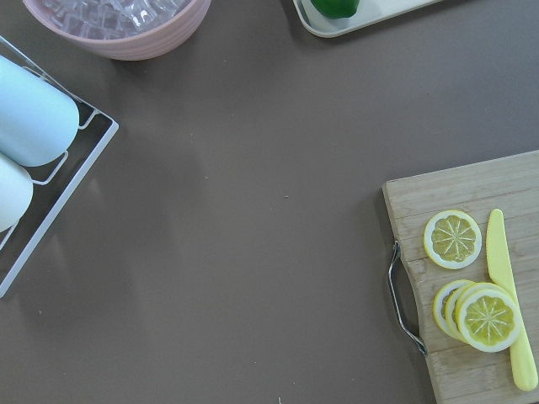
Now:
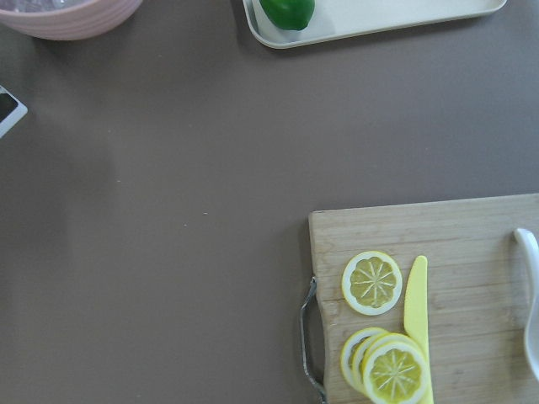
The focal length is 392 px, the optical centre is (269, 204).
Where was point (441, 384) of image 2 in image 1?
[533, 325]
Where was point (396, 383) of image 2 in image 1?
[490, 326]
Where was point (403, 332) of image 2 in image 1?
[490, 280]
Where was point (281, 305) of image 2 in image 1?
[369, 270]
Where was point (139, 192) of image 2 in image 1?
[225, 184]
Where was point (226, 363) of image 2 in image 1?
[326, 327]
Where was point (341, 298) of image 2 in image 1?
[425, 256]
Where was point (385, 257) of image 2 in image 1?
[461, 214]
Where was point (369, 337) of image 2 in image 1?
[457, 288]
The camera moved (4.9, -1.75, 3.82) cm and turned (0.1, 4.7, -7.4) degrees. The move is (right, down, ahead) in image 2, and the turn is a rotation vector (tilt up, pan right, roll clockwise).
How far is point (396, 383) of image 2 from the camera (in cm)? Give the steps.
Match in image 1: (490, 326)
Lens distortion: small
Without the rotation = (490, 326) rotated by (-0.1, -4.7, 7.4) degrees = (433, 346)
Shift in x = 433 − 396 = 37 px
Pixels from centre = 433 − 269 = 164 px
Depth = (focal length × move right − pixels from centre × move ahead) / shift = (392 × 4.9 − 164 × 3.82) / 37 = (1920.8 − 626.48) / 37 = 1294.32 / 37 = 35.0 cm
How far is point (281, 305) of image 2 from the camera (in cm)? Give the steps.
Match in image 1: (369, 270)
Lens distortion: small
Without the rotation = (369, 270) rotated by (-0.1, -4.7, 7.4) degrees = (326, 280)
Shift in x = 326 − 281 = 45 px
Pixels from centre = 326 − 269 = 57 px
Depth = (focal length × move right − pixels from centre × move ahead) / shift = (392 × 4.9 − 57 × 3.82) / 45 = (1920.8 − 217.74) / 45 = 1703.06 / 45 = 37.8 cm
